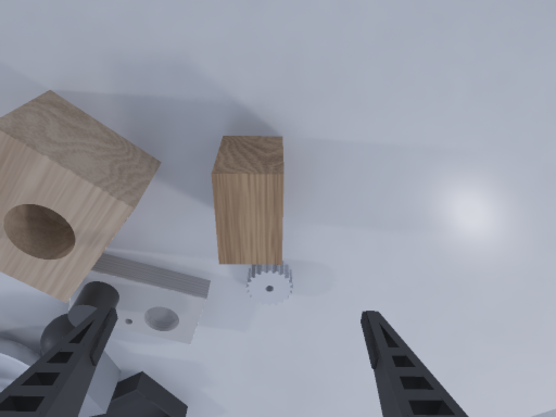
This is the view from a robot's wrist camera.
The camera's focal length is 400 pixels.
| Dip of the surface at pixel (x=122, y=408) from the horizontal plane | 0° |
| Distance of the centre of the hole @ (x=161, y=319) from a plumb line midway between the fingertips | 142 mm |
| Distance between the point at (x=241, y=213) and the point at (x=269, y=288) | 100 mm |
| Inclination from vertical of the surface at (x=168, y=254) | 90° |
